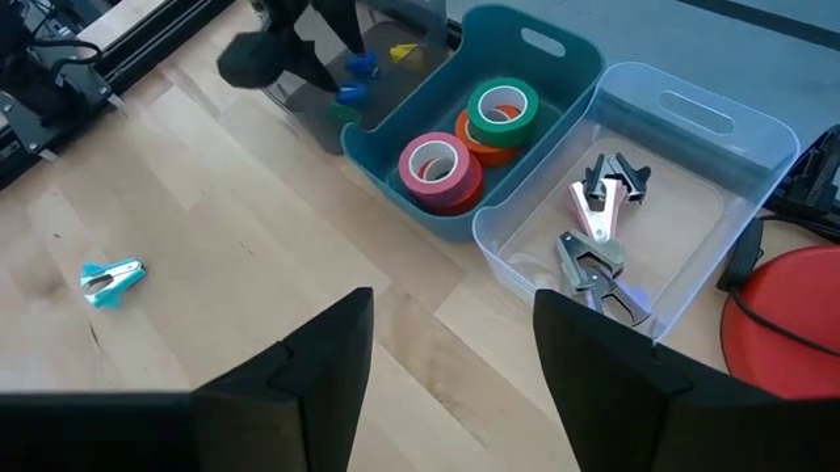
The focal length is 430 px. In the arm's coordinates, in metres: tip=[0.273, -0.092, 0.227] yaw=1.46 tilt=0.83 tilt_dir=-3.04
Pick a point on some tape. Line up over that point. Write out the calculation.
Tape: at (496, 131)
Where the gripper would land: (504, 395)
Error right in the picture ~ 0.012 m
Error up in the picture ~ 0.209 m
Picture right, in the arm's axes = (cos(yaw), sin(yaw)) = (cos(1.46), sin(1.46)) = (0.111, 0.994)
Picture up, in the arm's axes = (-sin(yaw), cos(yaw)) = (-0.994, 0.111)
Move = error right * picture right + error up * picture up = 0.012 * (0.111, 0.994) + 0.209 * (-0.994, 0.111) = (-0.206, 0.035) m
New position = tip + move = (0.273, -0.092) + (-0.206, 0.035) = (0.067, -0.057) m
Distance to move = sqrt((-0.206)**2 + 0.035**2) = 0.209 m
Lined up already (within 0.02 m)? 0.209 >= 0.02, so no
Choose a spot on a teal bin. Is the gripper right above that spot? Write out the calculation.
Teal bin: at (515, 46)
Where the gripper would land: (504, 395)
Error right in the picture ~ 0.038 m
Error up in the picture ~ 0.305 m
Picture right, in the arm's axes = (cos(yaw), sin(yaw)) = (cos(1.46), sin(1.46)) = (0.111, 0.994)
Picture up, in the arm's axes = (-sin(yaw), cos(yaw)) = (-0.994, 0.111)
Move = error right * picture right + error up * picture up = 0.038 * (0.111, 0.994) + 0.305 * (-0.994, 0.111) = (-0.299, 0.072) m
New position = tip + move = (0.273, -0.092) + (-0.299, 0.072) = (-0.026, -0.020) m
Distance to move = sqrt((-0.299)**2 + 0.072**2) = 0.308 m
Lined up (within 0.02 m)? 0.308 >= 0.02, so no
